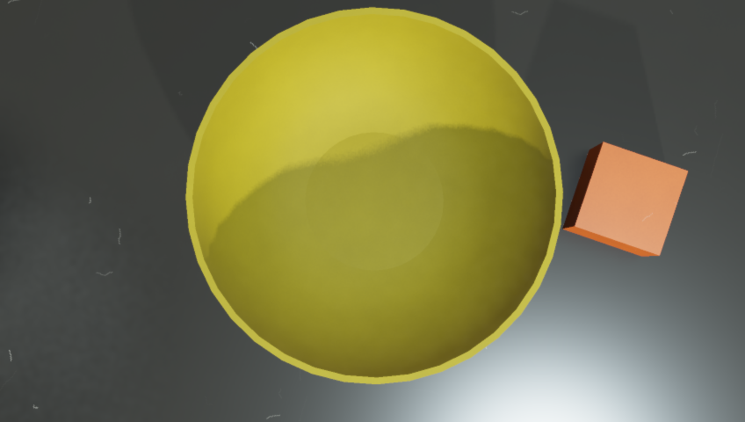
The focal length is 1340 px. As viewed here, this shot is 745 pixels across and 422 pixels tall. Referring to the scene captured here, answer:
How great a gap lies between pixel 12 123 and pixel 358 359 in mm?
209

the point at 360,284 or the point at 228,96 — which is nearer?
the point at 228,96

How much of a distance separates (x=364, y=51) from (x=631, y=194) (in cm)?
14.2

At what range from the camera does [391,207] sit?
0.66 m

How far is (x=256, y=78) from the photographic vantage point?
24.37 inches

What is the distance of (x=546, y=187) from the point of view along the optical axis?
2.010 ft

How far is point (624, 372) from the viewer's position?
2.158ft

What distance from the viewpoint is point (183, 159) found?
663mm

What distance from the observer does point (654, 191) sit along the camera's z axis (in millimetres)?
620

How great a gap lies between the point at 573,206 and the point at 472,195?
49 millimetres

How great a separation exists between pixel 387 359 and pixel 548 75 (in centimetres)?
16.4

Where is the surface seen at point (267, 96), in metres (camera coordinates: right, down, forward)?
(-0.050, -0.054, 0.633)

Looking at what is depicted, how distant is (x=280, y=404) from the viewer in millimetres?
657

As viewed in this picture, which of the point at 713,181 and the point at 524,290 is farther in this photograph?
the point at 713,181

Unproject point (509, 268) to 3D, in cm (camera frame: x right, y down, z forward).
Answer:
(6.4, 2.7, 62.7)

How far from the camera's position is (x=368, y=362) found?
0.61 m
